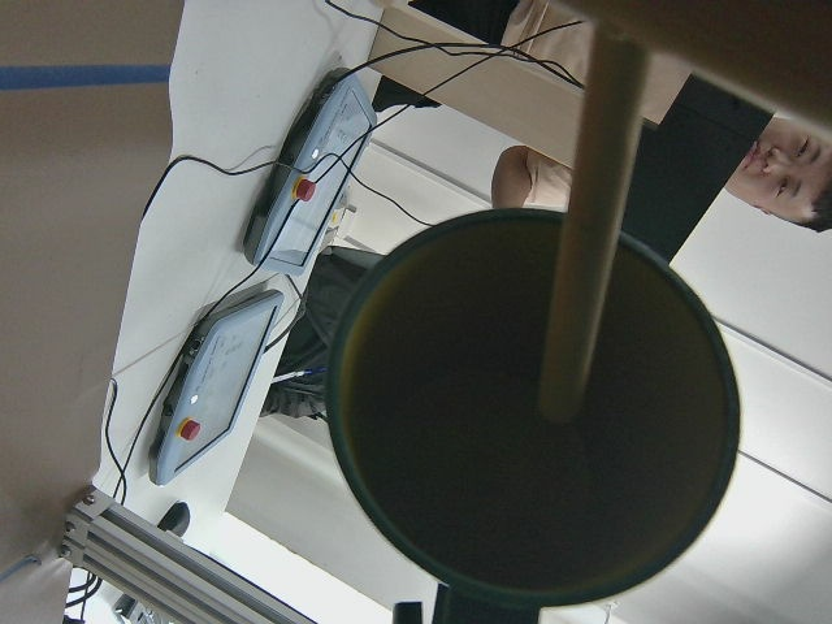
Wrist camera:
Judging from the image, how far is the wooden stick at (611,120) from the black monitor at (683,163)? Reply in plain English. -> Estimated: 852 mm.
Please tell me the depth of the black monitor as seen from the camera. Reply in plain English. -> I'd say 847 mm.
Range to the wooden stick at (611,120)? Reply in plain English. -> The depth is 90 mm.
